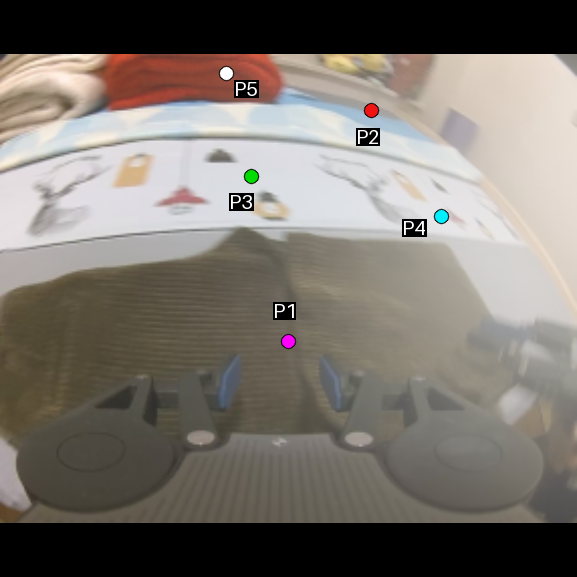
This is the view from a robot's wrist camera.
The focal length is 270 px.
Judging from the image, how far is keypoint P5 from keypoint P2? 82.1 cm.
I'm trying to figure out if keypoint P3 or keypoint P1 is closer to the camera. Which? Keypoint P1.
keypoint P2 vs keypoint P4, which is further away Keypoint P2.
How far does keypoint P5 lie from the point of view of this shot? 59.1 cm.
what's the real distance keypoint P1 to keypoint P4 52.1 cm.
